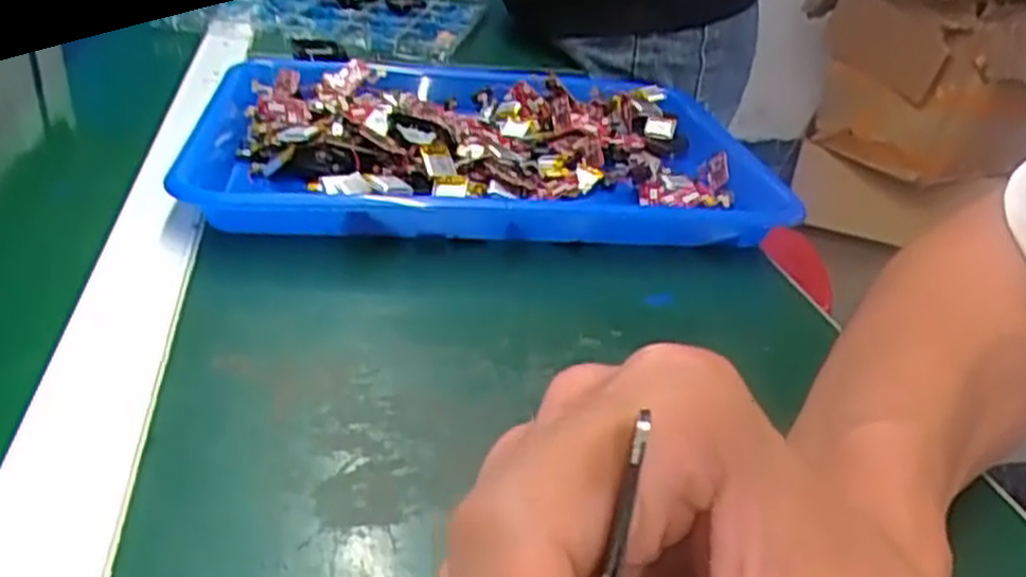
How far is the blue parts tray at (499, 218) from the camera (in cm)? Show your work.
Edge pixels: (165, 190), (805, 206)
Actual size ≈ 40.7 cm
Size in the image = √((805 - 165)² + (206 - 190)²) = 640 px
Focal length ≈ 850 px
Depth = focal length × actual size / size in the image = 850 × 40.7 / 640 = 54.1 cm
